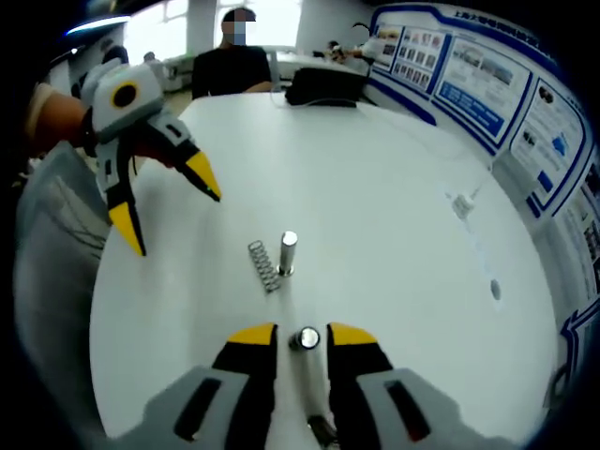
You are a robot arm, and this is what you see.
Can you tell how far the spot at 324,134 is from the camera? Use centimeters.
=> Roughly 37.1 cm.
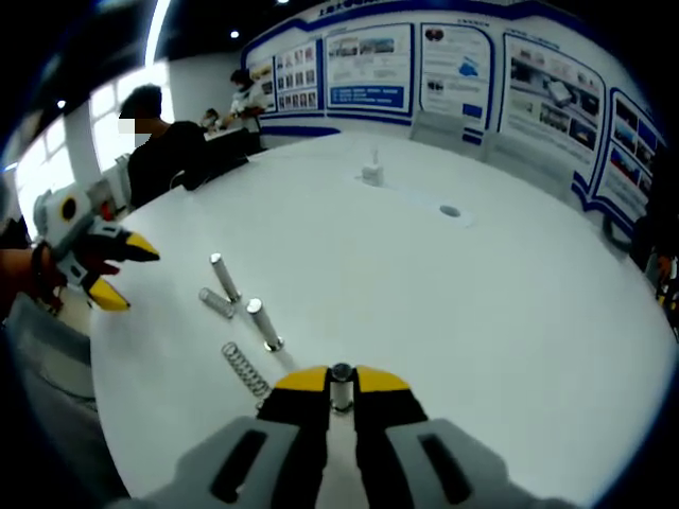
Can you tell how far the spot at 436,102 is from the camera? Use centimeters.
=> Roughly 150.1 cm.
